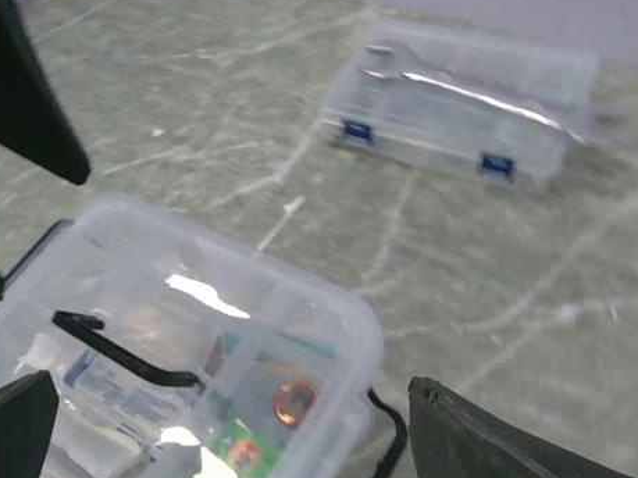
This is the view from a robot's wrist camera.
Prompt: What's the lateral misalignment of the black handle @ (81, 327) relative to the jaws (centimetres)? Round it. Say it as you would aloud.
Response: eight centimetres to the left

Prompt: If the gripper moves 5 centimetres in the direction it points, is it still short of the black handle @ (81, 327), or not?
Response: yes

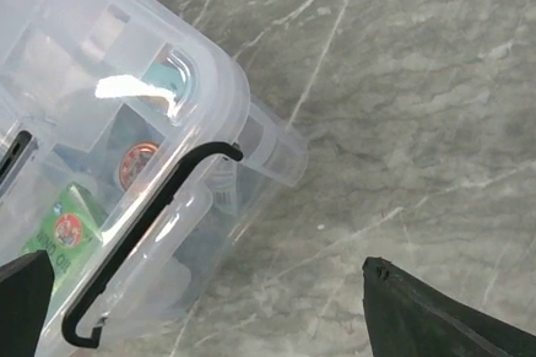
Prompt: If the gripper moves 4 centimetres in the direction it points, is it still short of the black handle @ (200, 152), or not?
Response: yes

